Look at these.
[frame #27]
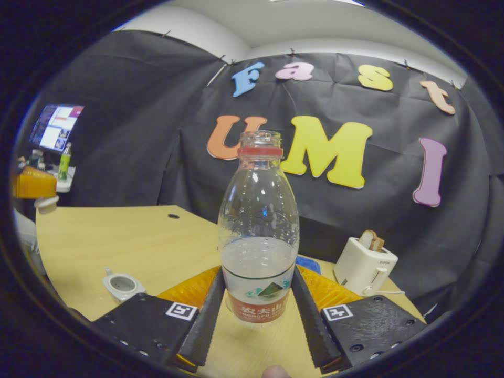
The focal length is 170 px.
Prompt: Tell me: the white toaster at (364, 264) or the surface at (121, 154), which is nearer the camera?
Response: white toaster at (364, 264)

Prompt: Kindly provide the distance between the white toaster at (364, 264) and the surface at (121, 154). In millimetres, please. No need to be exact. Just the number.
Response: 1435

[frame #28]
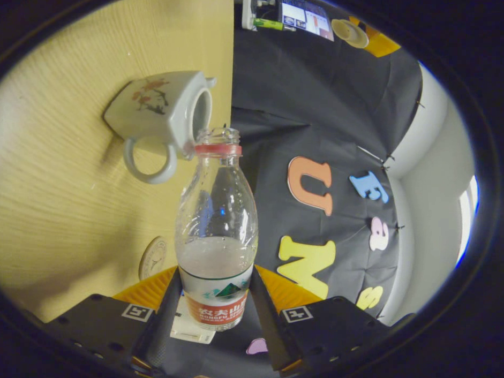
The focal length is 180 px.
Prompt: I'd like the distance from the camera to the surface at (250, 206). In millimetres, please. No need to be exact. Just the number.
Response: 113

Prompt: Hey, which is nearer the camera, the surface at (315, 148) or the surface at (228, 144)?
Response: surface at (228, 144)

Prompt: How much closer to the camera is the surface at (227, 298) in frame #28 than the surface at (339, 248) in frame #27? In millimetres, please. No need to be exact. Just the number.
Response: 439

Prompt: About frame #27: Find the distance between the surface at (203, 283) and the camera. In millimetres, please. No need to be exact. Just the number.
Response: 105

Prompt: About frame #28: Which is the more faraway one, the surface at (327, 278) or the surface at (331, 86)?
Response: surface at (331, 86)

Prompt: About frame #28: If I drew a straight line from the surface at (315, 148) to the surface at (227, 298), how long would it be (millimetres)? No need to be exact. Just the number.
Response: 920

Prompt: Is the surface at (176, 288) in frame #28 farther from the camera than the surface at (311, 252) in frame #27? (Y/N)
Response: N

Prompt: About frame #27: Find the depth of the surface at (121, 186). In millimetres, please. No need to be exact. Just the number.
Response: 884

